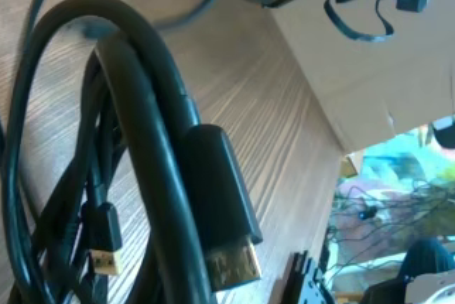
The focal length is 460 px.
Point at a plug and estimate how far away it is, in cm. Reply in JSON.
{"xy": [228, 224], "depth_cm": 8.5}
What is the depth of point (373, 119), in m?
0.898
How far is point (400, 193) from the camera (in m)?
2.573
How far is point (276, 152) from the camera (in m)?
0.689
